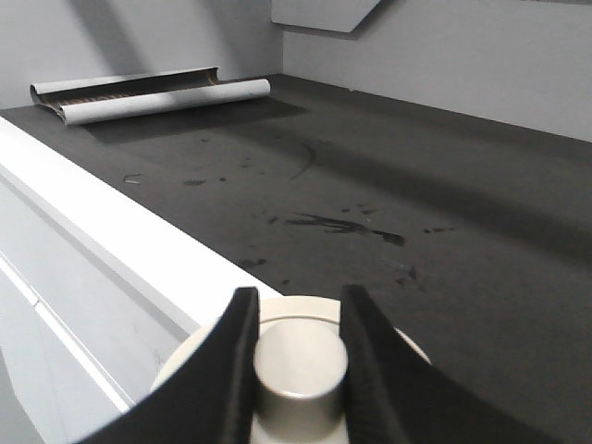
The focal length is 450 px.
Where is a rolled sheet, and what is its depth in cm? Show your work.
Location: (158, 97)
Edges: (39, 106), (270, 83)
Span in pixels = sqrt((270 - 39)**2 + (106 - 83)**2) = 232 px
True span ~ 44.1 cm
Distance from the camera = focal length * true span / span in pixels = 450 * 44.1 / 232 = 85.5 cm
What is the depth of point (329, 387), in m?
0.10
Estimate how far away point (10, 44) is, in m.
0.80
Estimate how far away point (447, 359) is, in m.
0.33
